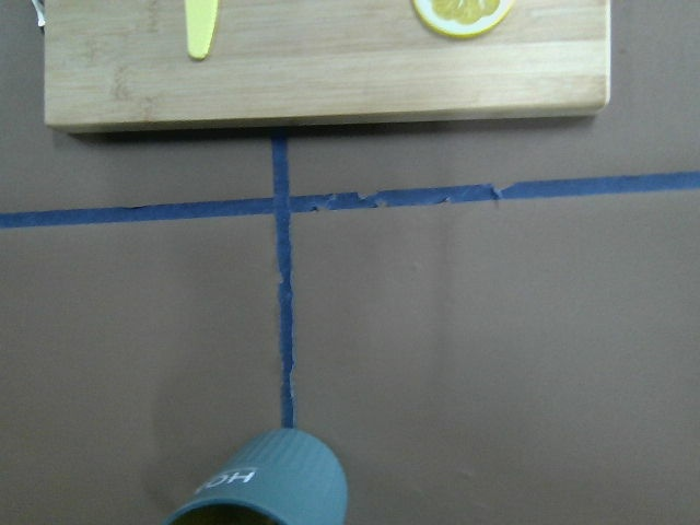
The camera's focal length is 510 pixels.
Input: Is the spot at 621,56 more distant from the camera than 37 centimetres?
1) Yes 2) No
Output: 2
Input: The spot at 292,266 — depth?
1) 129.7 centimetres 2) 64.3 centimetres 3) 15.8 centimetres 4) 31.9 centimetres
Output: 4
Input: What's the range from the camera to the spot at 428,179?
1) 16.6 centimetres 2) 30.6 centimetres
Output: 2
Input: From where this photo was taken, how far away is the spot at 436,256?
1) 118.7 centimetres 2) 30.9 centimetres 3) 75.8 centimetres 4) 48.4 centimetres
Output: 2
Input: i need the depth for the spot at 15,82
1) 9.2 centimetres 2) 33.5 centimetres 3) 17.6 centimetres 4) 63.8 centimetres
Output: 2
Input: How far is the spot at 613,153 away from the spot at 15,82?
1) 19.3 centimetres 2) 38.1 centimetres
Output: 2
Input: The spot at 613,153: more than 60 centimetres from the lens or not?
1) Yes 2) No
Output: 2
